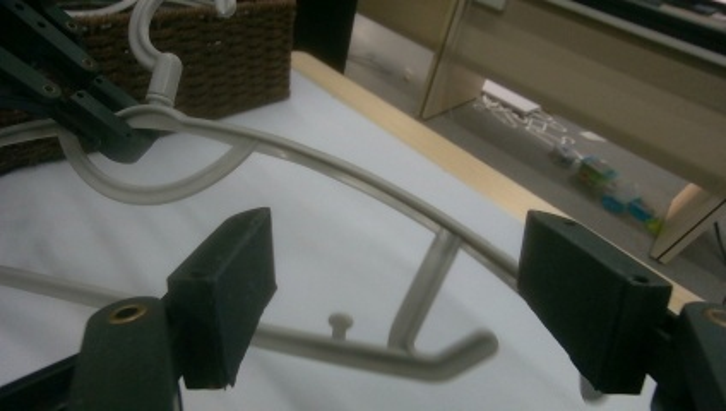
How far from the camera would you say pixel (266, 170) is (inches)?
~15.2 in.
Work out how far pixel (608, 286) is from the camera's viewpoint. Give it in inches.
~2.8 in.
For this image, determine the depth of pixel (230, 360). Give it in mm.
~71 mm.
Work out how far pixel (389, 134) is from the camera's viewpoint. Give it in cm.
~48.0 cm.
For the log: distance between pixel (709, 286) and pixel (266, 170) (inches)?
~69.4 in.
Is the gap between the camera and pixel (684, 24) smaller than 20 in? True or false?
False.
